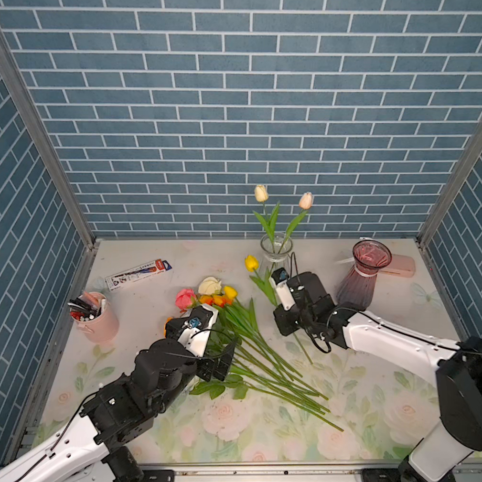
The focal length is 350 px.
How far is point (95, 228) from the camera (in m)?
1.243
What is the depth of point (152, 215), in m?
1.193
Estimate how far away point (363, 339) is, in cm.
60.3
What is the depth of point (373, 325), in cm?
59.8
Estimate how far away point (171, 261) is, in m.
1.170
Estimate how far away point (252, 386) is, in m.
0.902
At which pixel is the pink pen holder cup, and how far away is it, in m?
(94, 315), 0.896 m
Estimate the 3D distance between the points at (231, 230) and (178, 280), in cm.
27.2
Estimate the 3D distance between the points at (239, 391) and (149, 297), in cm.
41.2
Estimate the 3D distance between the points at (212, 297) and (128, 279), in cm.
29.0
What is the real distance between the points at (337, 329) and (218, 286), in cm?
48.8
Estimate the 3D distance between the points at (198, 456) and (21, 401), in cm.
48.7
